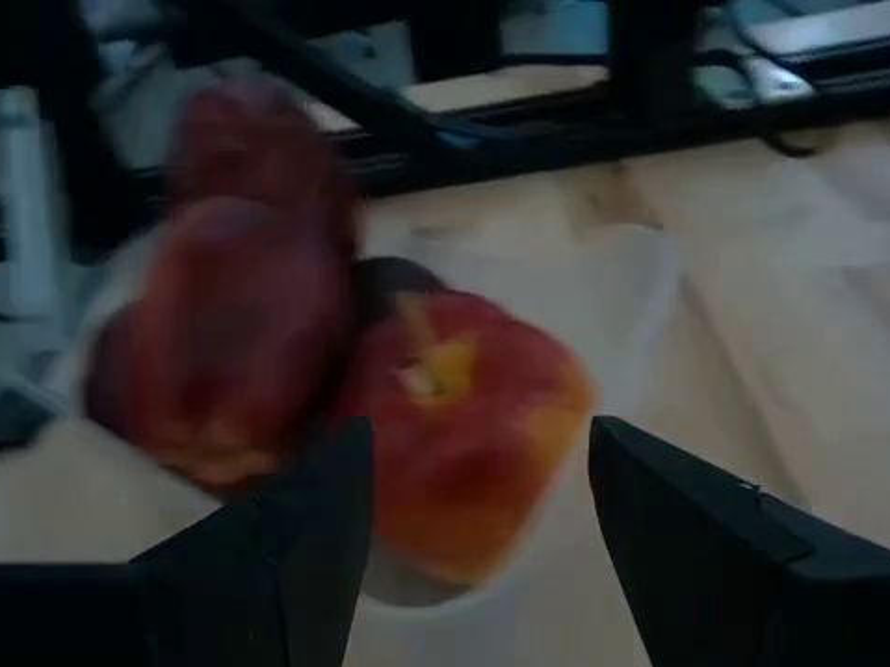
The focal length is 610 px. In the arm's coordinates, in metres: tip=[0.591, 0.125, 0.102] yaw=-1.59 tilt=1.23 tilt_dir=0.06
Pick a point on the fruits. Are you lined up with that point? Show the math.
Fruits: pixel (454, 428)
Going straight down, the gripper lands at: (539, 663)
Gap right in the image ≈ -0.009 m
Gap up in the image ≈ 0.024 m
Image right, in the arm's axes = (cos(yaw), sin(yaw)) = (cos(-1.59), sin(-1.59)) = (-0.019, -1.000)
Image up, in the arm's axes = (-sin(yaw), cos(yaw)) = (1.000, -0.019)
Move = gap right · image right + gap up · image up = -0.009 · (-0.019, -1.000) + 0.024 · (1.000, -0.019) = (0.024, 0.009) m
Target = tip + move = (0.591, 0.125) + (0.024, 0.009) = (0.615, 0.134) m
Distance to move = √(0.024² + 0.009²) = 0.026 m
Lined up (within 0.02 m)? 0.026 ≥ 0.02, so no
